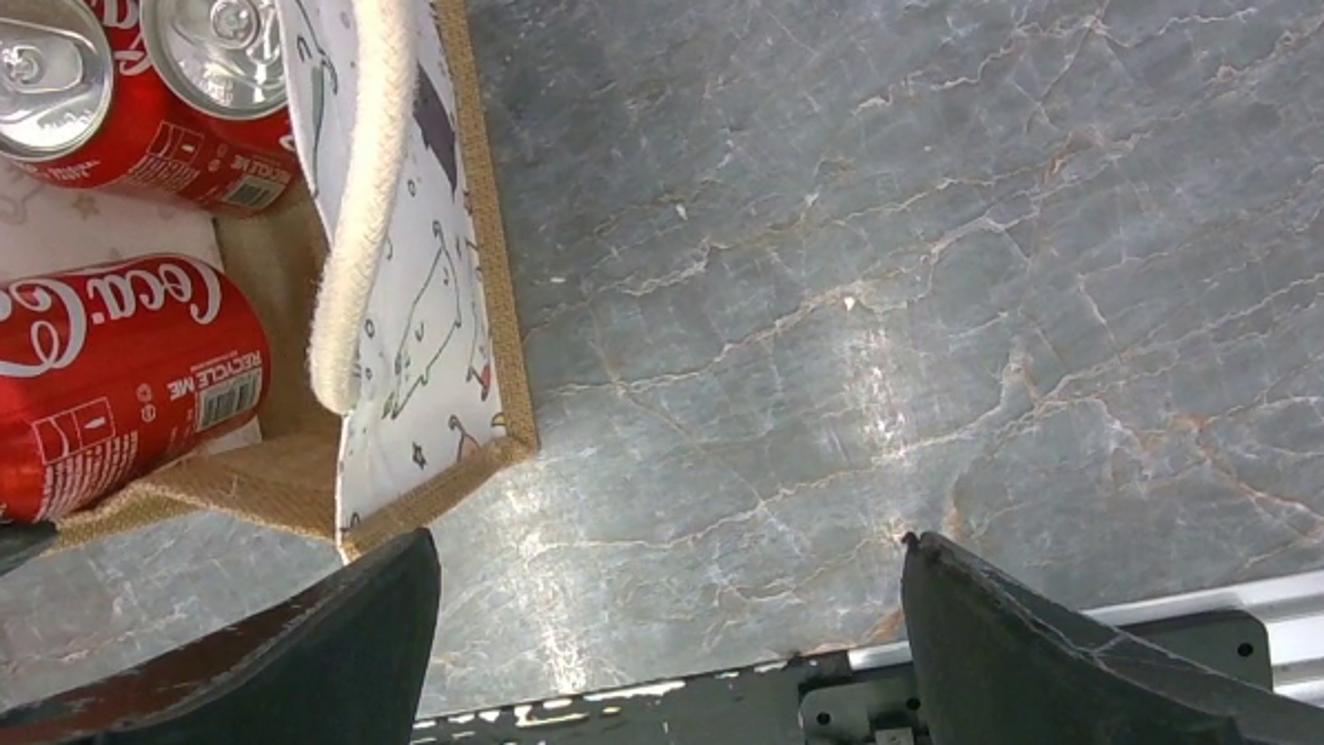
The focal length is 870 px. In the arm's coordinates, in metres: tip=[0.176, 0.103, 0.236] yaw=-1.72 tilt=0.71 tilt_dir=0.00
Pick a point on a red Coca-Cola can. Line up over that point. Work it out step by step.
Red Coca-Cola can: at (109, 369)
Where the gripper would land: (739, 408)
Offset right in the picture ≈ -0.165 m
Offset up in the picture ≈ 0.027 m
Picture right, in the arm's axes = (cos(yaw), sin(yaw)) = (cos(-1.72), sin(-1.72)) = (-0.149, -0.989)
Picture up, in the arm's axes = (-sin(yaw), cos(yaw)) = (0.989, -0.149)
Move = offset right · picture right + offset up · picture up = -0.165 · (-0.149, -0.989) + 0.027 · (0.989, -0.149) = (0.051, 0.159) m
Goal = tip + move = (0.176, 0.103) + (0.051, 0.159) = (0.227, 0.262) m
Length of the move = √(0.051² + 0.159²) = 0.167 m
Lined up before the move (within 0.02 m)? 0.167 ≥ 0.02, so no
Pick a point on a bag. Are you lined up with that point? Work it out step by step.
Bag: at (316, 462)
Where the gripper would land: (739, 408)
Offset right in the picture ≈ -0.130 m
Offset up in the picture ≈ -0.005 m
Picture right, in the arm's axes = (cos(yaw), sin(yaw)) = (cos(-1.72), sin(-1.72)) = (-0.149, -0.989)
Picture up, in the arm's axes = (-sin(yaw), cos(yaw)) = (0.989, -0.149)
Move = offset right · picture right + offset up · picture up = -0.130 · (-0.149, -0.989) + (-0.005) · (0.989, -0.149) = (0.014, 0.129) m
Goal = tip + move = (0.176, 0.103) + (0.014, 0.129) = (0.190, 0.232) m
Length of the move = √(0.014² + 0.129²) = 0.130 m
Lined up (within 0.02 m)? 0.130 ≥ 0.02, so no
